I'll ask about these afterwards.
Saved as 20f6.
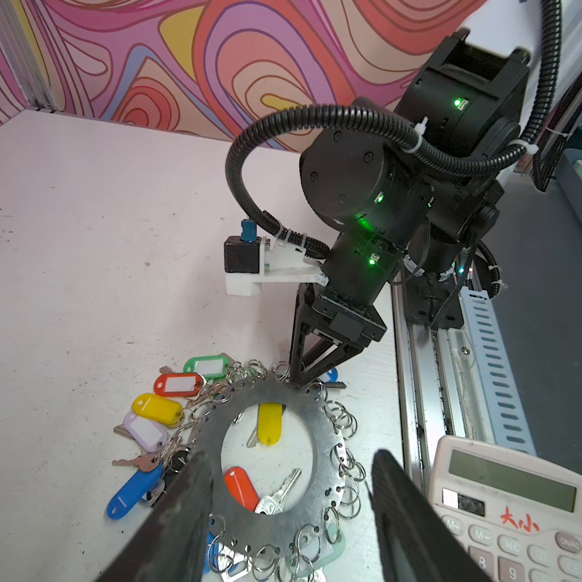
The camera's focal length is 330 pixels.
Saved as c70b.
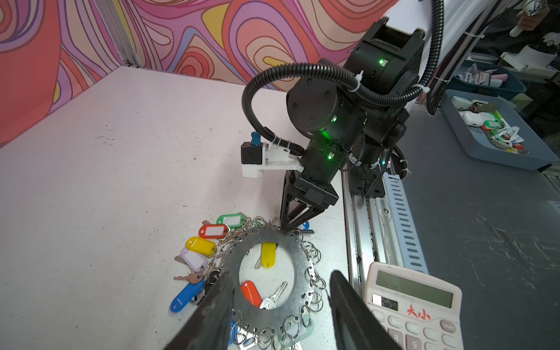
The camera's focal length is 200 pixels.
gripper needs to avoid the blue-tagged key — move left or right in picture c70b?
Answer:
right
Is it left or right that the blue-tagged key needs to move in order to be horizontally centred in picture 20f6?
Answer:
right
